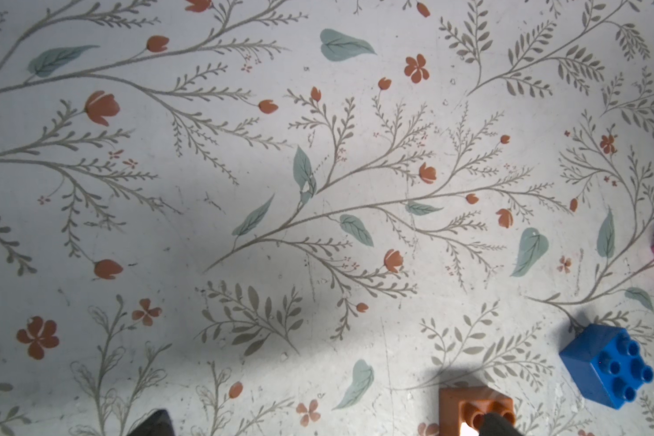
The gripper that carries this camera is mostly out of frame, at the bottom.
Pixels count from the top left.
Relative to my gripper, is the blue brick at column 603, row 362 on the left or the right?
Right, I think.
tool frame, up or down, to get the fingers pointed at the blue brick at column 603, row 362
Shift down.
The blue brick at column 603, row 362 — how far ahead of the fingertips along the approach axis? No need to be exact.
Close to 0.06 metres.
